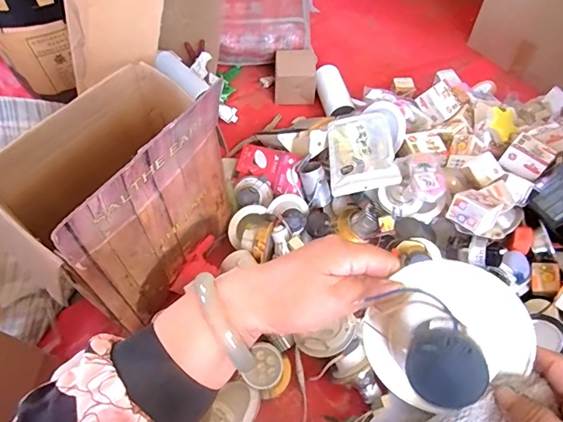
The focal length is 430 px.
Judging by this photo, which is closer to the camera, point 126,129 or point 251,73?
point 126,129

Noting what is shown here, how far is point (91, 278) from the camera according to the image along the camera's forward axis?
0.61 meters

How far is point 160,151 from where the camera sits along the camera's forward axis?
0.55m

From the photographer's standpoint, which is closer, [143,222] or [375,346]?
[375,346]

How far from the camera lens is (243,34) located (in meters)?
1.20

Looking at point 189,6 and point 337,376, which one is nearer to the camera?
point 337,376

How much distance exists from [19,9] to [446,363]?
45.65 inches

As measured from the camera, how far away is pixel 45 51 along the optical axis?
1064mm

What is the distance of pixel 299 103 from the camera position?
1.21 m

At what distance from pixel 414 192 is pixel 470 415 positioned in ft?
1.96

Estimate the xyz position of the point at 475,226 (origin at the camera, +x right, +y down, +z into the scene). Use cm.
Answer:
(35.3, 2.7, 77.6)

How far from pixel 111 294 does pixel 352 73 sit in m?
0.94

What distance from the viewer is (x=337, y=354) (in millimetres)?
749

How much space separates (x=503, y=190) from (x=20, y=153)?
0.85 metres

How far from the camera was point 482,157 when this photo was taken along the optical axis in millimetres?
860

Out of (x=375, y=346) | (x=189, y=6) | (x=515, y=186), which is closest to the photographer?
(x=375, y=346)

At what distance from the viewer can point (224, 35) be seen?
1185 millimetres

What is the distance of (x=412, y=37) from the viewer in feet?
4.68

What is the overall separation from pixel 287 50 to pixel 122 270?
2.696 feet

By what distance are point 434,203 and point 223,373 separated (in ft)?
2.13

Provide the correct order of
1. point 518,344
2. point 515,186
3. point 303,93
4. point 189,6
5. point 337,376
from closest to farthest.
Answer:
1. point 518,344
2. point 337,376
3. point 515,186
4. point 189,6
5. point 303,93

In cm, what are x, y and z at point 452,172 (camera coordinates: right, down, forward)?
(37.0, -8.4, 92.2)

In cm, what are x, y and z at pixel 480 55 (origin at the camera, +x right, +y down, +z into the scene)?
(63.9, -49.9, 136.8)
